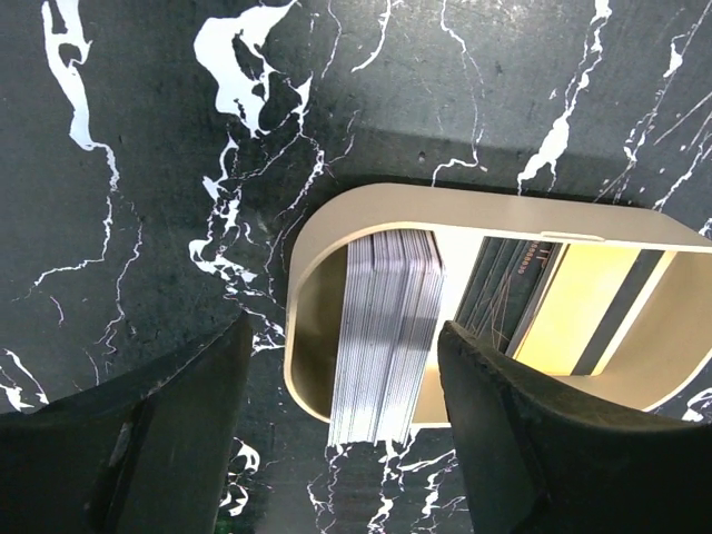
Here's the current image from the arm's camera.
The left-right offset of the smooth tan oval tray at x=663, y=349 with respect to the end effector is 154 mm to the right.
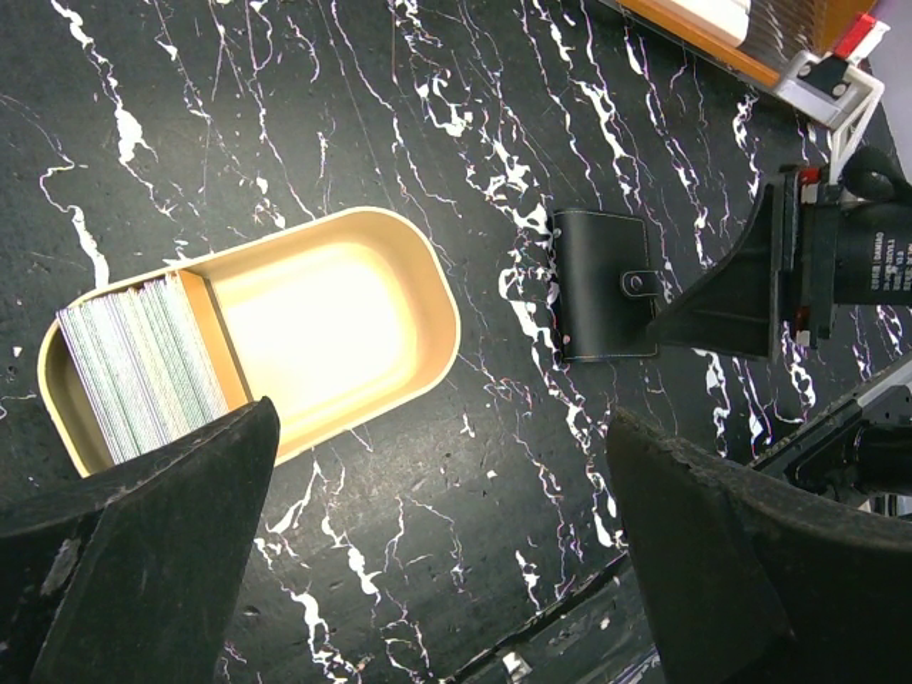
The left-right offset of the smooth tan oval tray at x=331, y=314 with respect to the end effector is 63 mm to the left.
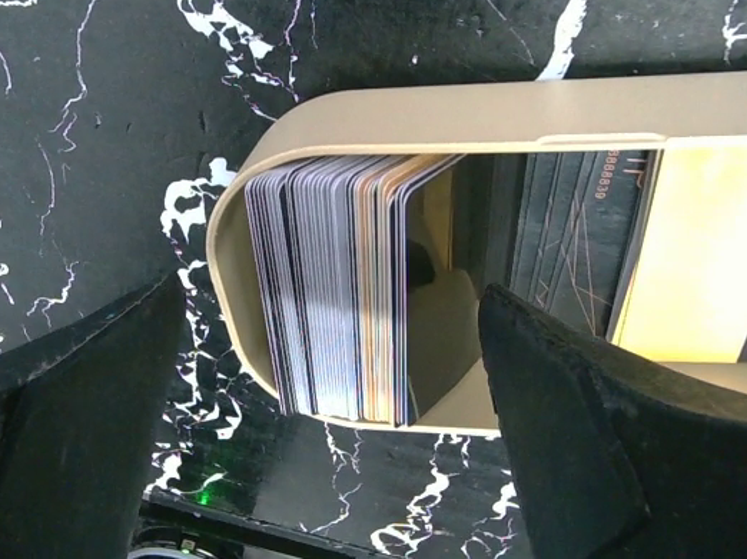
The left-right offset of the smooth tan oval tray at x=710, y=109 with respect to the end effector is 82 mm to the right.
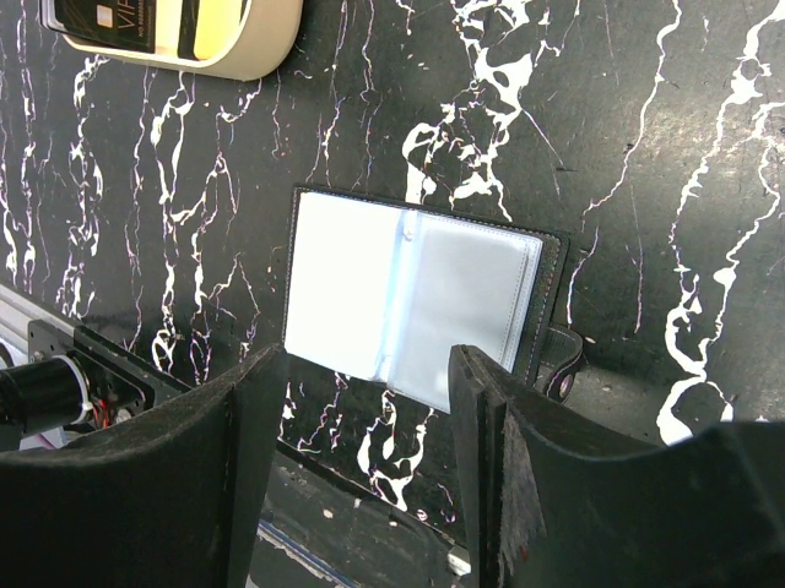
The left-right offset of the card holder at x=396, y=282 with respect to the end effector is 11 mm to the right.
